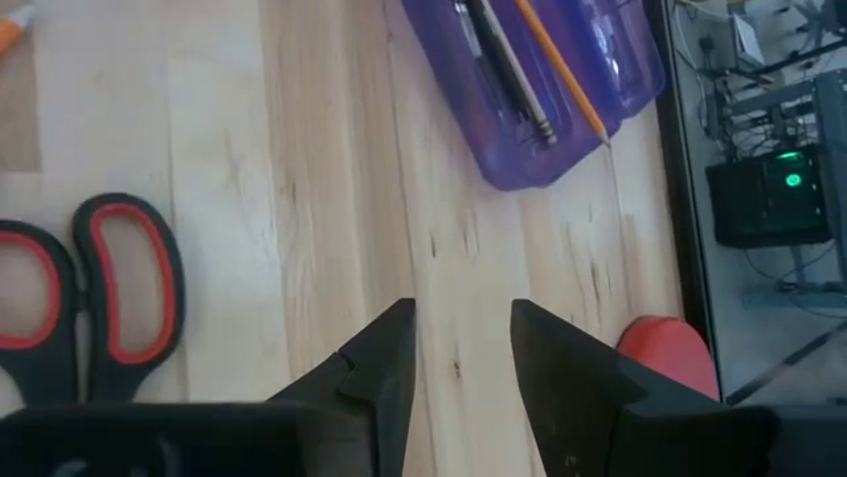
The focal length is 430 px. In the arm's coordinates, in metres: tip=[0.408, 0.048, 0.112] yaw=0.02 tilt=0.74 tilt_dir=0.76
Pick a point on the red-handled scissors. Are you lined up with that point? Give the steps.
Red-handled scissors: pixel (80, 298)
Spot straight below the gripper: (303, 300)
Gap right in the picture ≈ -0.089 m
Gap up in the picture ≈ 0.002 m
Picture right, in the arm's axes = (cos(yaw), sin(yaw)) = (cos(0.02), sin(0.02)) = (1.000, 0.020)
Picture up, in the arm's axes = (-sin(yaw), cos(yaw)) = (-0.020, 1.000)
Move = gap right × picture right + gap up × picture up = -0.089 × (1.000, 0.020) + 0.002 × (-0.020, 1.000) = (-0.089, 0.000) m
Goal = tip + move = (0.408, 0.048) + (-0.089, 0.000) = (0.319, 0.048) m
Distance to move = √((-0.089)² + 0.000²) = 0.089 m
Lined up (within 0.02 m)? 0.089 ≥ 0.02, so no
